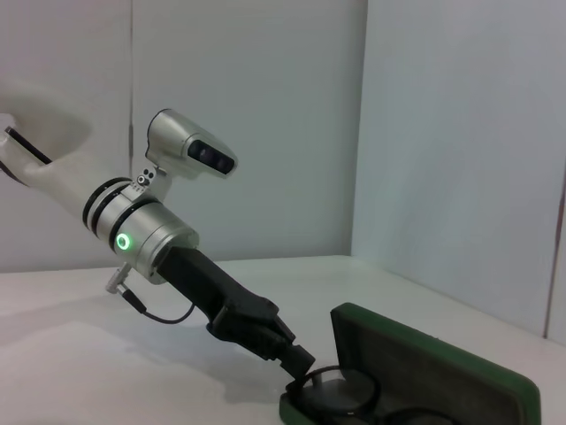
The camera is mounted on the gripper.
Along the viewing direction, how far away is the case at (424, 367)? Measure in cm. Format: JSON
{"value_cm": 34.4}

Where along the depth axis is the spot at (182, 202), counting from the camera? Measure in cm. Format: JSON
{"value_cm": 76.3}

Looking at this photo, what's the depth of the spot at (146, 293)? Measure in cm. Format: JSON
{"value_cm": 64.5}

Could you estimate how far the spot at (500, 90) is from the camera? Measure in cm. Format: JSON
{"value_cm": 58.2}

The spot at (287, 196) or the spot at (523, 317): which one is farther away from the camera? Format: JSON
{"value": "spot at (287, 196)"}

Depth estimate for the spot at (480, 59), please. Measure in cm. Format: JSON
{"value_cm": 60.4}

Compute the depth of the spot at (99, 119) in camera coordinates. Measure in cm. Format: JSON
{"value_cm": 68.2}

